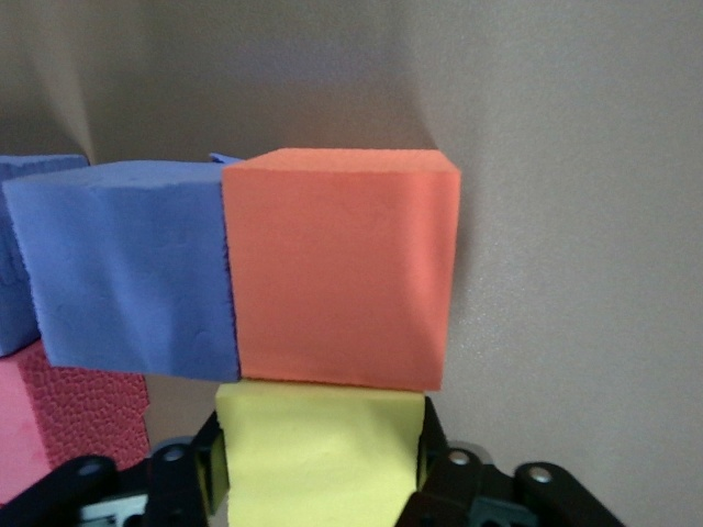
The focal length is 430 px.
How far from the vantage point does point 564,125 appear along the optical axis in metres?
0.15

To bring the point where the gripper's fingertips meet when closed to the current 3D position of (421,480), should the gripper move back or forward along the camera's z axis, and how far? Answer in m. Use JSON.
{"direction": "back", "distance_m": 0.040}

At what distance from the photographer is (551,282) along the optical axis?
0.17 metres

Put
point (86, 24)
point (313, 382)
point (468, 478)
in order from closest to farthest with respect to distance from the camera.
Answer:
point (468, 478)
point (313, 382)
point (86, 24)

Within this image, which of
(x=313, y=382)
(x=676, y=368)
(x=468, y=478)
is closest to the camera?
(x=468, y=478)

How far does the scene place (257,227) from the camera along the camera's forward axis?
109 millimetres

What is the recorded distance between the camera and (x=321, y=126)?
15.7 cm

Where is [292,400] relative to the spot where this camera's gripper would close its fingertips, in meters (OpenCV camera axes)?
(-0.008, -0.023, -0.039)

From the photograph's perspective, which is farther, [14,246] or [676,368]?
[676,368]

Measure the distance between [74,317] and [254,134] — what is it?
8.6cm

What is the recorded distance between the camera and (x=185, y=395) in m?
0.20

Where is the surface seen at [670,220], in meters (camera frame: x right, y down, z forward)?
(0.116, -0.018, 0.155)

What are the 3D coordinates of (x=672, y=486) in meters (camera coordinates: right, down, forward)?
(0.144, 0.099, 0.192)

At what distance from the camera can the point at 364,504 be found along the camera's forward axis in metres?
0.13

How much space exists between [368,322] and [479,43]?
0.10 metres

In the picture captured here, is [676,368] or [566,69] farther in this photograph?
[676,368]

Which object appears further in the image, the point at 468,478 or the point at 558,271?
the point at 558,271

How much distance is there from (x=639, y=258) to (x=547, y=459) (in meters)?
0.10

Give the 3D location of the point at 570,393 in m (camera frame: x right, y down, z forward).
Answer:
(0.093, 0.054, 0.182)

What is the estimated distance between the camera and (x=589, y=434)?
18.8cm

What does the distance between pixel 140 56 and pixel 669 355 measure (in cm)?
23.6

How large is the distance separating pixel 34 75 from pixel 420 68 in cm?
14.5

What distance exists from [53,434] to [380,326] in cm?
12.3

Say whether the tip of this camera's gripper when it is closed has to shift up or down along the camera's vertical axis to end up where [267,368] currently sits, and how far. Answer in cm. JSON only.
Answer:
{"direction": "up", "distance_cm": 3.3}

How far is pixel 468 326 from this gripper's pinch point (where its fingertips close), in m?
0.07

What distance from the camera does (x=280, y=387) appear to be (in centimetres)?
12.8

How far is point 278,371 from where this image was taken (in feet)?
0.41
